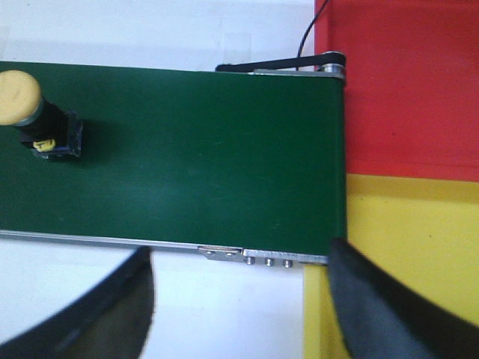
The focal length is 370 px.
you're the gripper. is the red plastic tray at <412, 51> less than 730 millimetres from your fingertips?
Yes.

